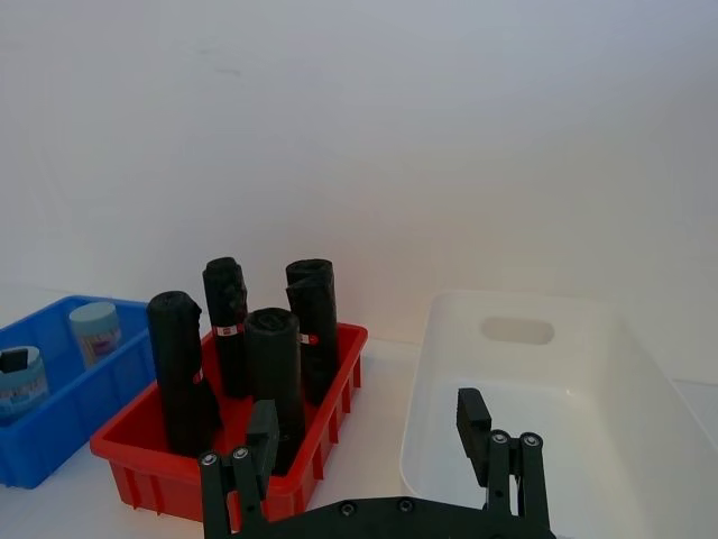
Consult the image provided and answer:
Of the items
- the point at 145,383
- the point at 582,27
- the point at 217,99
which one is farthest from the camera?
the point at 217,99

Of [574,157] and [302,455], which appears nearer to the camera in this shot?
[302,455]

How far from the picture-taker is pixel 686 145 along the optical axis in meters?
0.439

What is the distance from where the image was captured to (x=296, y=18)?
50.1 cm

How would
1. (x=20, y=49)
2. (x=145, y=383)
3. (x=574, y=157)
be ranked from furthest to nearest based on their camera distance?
(x=20, y=49)
(x=145, y=383)
(x=574, y=157)

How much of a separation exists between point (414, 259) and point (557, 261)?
16.9 centimetres

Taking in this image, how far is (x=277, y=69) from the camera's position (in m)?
0.529

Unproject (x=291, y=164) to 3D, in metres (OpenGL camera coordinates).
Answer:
(-0.085, 0.136, -0.568)

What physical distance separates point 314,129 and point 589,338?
39.4cm

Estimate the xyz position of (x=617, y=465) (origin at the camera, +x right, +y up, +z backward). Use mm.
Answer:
(233, -175, -392)

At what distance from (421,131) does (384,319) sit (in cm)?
25.5

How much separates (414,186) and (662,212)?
0.268 m

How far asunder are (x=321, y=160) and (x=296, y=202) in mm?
68

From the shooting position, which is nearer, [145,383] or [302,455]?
[302,455]

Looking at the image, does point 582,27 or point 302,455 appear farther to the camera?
point 582,27

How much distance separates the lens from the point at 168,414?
1.290 feet

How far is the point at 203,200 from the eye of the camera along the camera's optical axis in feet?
2.051

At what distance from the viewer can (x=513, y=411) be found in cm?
46.9

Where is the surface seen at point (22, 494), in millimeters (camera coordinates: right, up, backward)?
(-297, -199, -390)

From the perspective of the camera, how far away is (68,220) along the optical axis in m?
0.709

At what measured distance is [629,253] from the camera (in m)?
0.491

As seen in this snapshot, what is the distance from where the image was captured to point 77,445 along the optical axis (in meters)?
0.434

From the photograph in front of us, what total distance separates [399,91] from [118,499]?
0.492 metres
